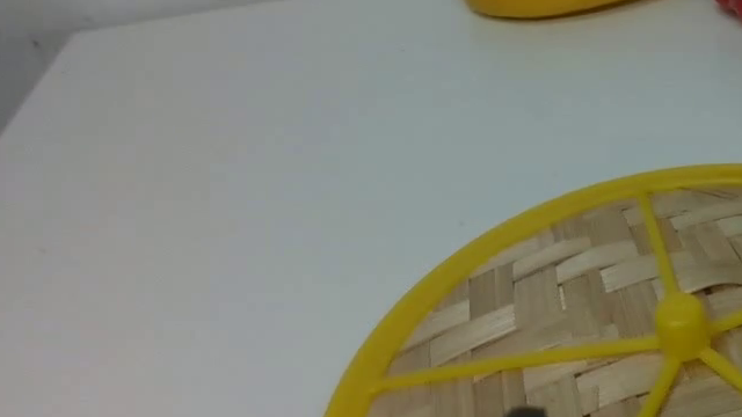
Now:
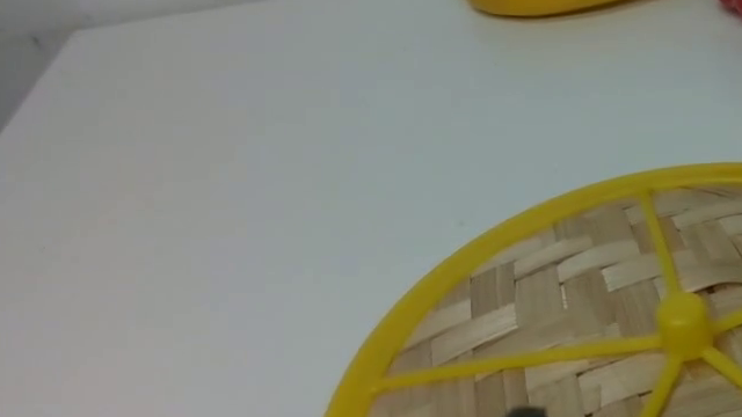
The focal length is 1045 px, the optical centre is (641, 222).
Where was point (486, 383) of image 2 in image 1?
[484, 384]
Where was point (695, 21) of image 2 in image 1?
[693, 23]
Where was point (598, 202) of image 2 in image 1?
[597, 203]
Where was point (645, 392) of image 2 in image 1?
[642, 393]
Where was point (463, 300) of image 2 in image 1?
[461, 301]
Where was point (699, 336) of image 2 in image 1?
[697, 337]
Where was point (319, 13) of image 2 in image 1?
[318, 15]
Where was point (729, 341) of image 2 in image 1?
[727, 342]
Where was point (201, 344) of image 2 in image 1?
[200, 346]
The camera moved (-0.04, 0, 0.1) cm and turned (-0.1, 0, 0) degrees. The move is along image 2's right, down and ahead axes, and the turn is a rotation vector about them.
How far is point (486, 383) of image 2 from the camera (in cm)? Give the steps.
Match in image 1: (484, 384)
Lens distortion: small
With the camera's turn undone = (484, 384) rotated by (0.1, 0, 0) degrees = (484, 382)
Parallax in x = 484 - 486 = -2 px, too small to triangulate
Depth by eye ≈ 30.2 cm
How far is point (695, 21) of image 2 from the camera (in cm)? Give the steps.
Match in image 1: (693, 23)
Lens distortion: small
With the camera's turn undone = (693, 23) rotated by (0.1, 0, 0) degrees = (693, 21)
Parallax in x = 693 - 695 = -2 px, too small to triangulate
Depth by eye ≈ 48.8 cm
